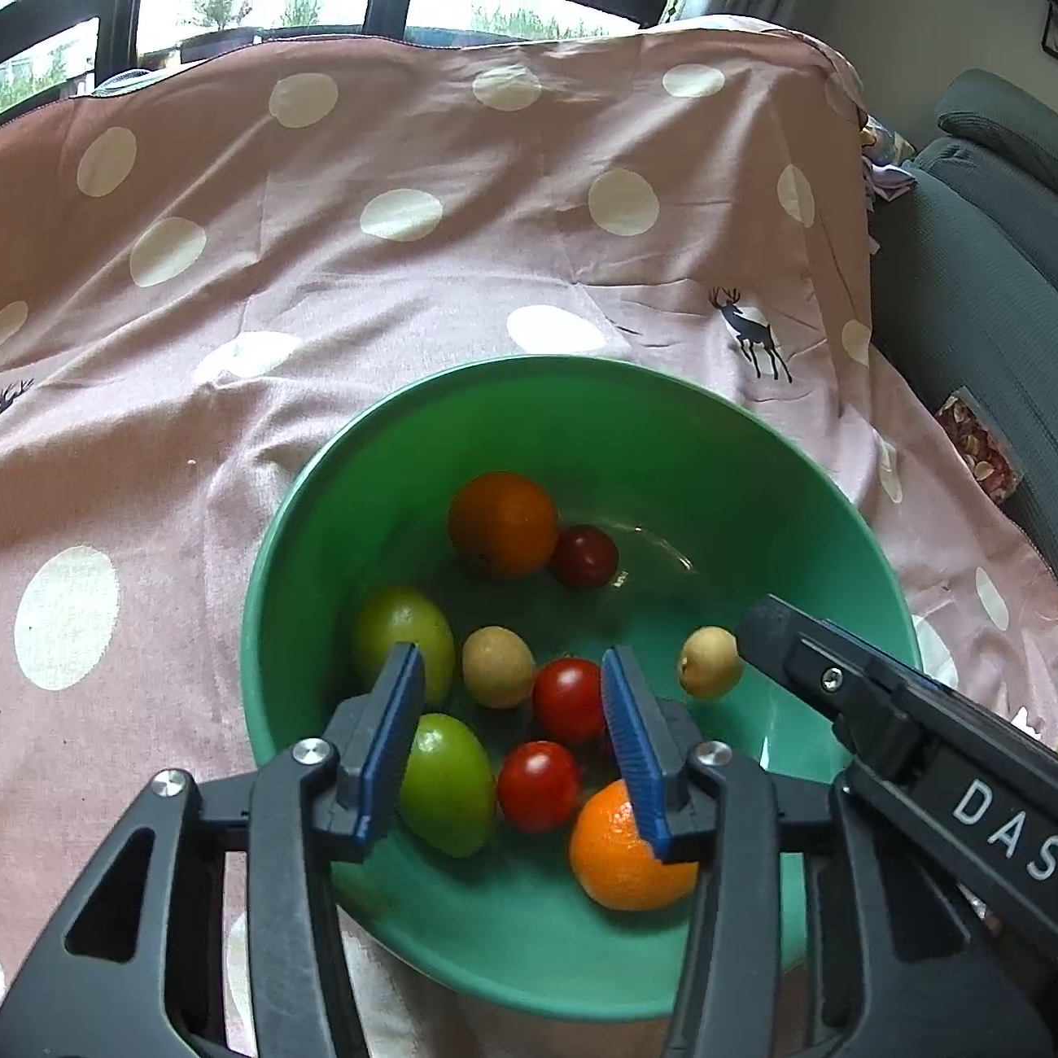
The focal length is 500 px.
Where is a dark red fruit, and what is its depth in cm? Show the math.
Location: (583, 556)
Edge pixels: (576, 589), (596, 527)
Span in pixels = sqrt((596 - 576)**2 + (589 - 527)**2) = 65 px
True span ~ 2.6 cm
Depth = focal length * true span / span in pixels = 500 * 2.6 / 65 = 20.0 cm
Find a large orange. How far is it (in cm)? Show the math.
Location: (502, 525)
Edge pixels: (448, 525), (560, 525)
Span in pixels = 560 - 448 = 112 px
True span ~ 4.2 cm
Depth = focal length * true span / span in pixels = 500 * 4.2 / 112 = 18.8 cm
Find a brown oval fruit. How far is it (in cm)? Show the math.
Location: (497, 666)
Edge pixels: (461, 668), (538, 668)
Span in pixels = 538 - 461 = 77 px
True span ~ 2.5 cm
Depth = focal length * true span / span in pixels = 500 * 2.5 / 77 = 16.2 cm
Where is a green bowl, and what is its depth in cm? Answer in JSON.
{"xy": [559, 371], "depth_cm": 17.7}
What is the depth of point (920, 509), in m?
0.353
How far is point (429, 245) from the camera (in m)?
0.346
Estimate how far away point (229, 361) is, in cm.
25.1
